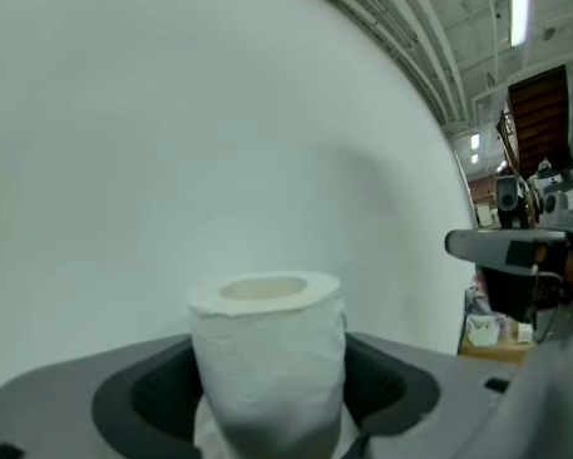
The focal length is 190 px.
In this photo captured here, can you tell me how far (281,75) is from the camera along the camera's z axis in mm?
208

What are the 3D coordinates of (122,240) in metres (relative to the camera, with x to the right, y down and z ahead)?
(-0.103, 0.005, 0.095)

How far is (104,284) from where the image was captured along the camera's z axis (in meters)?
0.084

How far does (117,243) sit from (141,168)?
0.054m

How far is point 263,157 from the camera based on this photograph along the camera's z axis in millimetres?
162

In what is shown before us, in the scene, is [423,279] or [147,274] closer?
[147,274]

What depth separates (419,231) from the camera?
0.320m

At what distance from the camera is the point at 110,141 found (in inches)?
3.91

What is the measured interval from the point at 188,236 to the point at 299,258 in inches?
3.53

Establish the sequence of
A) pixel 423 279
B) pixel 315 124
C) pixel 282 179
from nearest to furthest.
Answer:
pixel 282 179, pixel 315 124, pixel 423 279

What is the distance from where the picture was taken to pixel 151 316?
0.094 metres

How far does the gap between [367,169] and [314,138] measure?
10.5 cm

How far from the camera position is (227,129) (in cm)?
14.8

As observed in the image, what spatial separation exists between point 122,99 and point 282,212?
6.59 inches

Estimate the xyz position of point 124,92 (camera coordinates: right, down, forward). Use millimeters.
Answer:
(-132, -118, 108)

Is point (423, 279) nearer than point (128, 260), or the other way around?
point (128, 260)

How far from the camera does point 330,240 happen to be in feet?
0.617

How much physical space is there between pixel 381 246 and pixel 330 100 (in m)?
0.230

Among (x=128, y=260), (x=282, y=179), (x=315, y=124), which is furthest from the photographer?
(x=315, y=124)

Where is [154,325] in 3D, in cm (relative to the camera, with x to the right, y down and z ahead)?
(-8.2, 5.9, 9.4)

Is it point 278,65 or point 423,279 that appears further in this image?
point 423,279

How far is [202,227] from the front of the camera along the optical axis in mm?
122

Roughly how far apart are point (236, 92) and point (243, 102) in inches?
0.56
